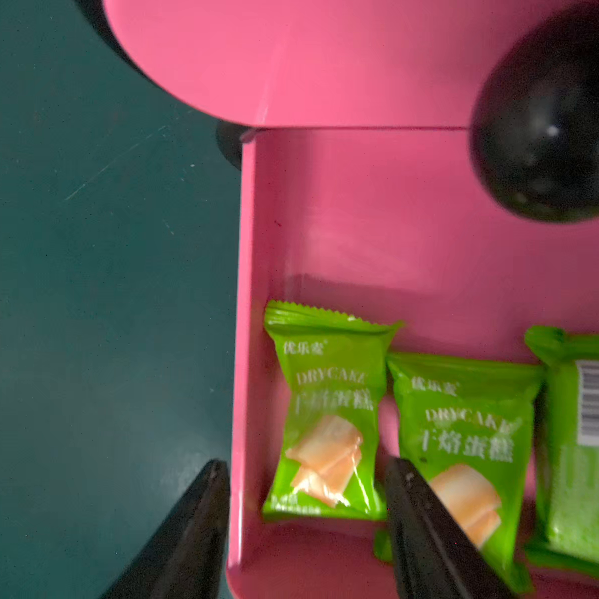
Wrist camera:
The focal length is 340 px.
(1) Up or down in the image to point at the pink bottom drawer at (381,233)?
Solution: up
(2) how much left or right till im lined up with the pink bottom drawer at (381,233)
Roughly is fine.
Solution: 4 centimeters right
